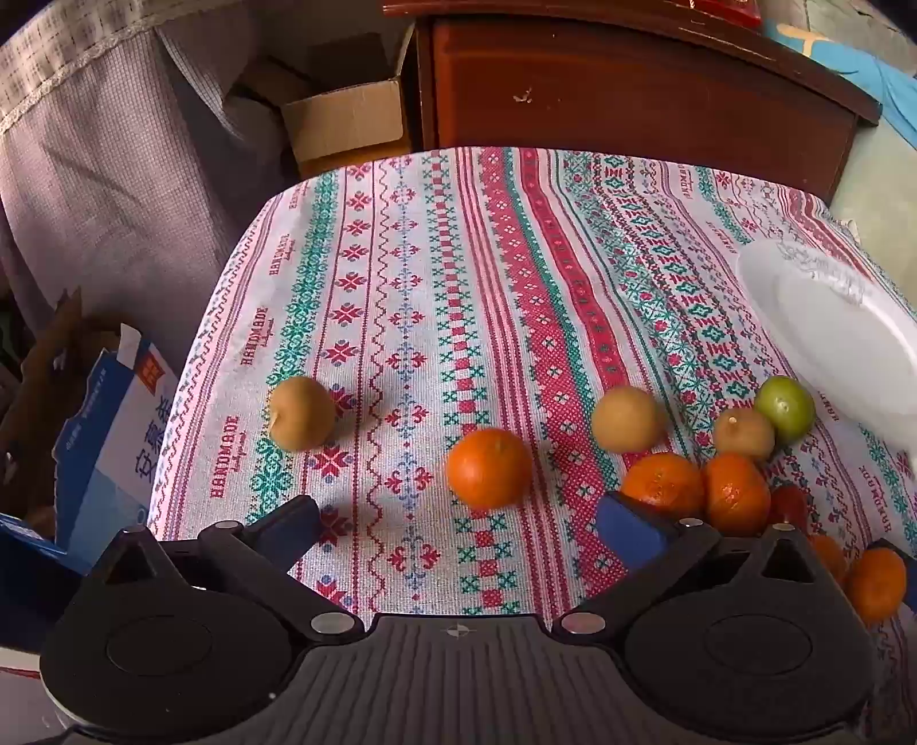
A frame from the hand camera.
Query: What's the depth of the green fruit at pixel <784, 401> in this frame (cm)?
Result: 15.2 centimetres
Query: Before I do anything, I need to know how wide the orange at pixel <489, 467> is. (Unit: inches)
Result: 1.2 inches
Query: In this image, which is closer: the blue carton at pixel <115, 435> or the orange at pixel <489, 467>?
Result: The orange
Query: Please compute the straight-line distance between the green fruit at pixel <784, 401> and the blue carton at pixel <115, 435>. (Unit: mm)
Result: 484 millimetres
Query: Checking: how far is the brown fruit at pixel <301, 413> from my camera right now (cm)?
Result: 15.8 centimetres
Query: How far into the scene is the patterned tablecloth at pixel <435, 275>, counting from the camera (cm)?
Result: 23.7 centimetres
